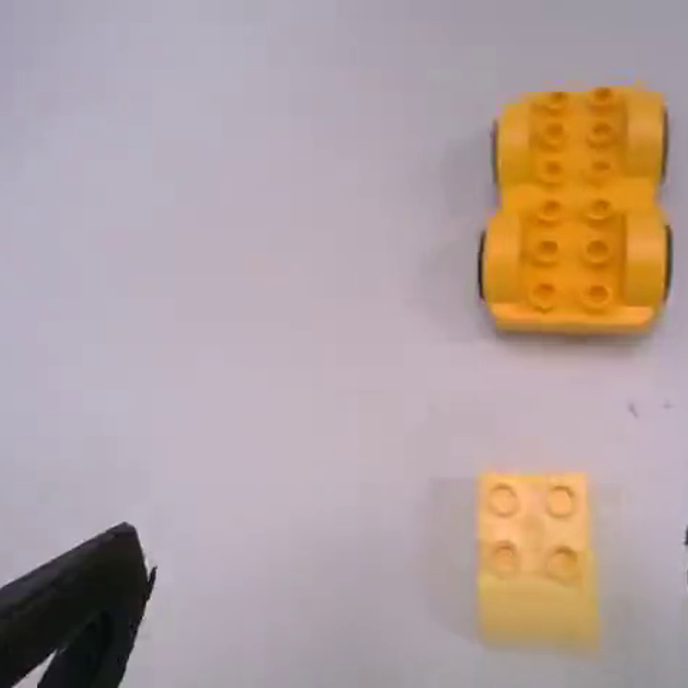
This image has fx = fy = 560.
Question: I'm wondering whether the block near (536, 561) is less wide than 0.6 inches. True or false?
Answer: false

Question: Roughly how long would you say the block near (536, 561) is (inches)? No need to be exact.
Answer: ~2 inches

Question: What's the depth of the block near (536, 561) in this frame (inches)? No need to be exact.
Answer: ~6 inches

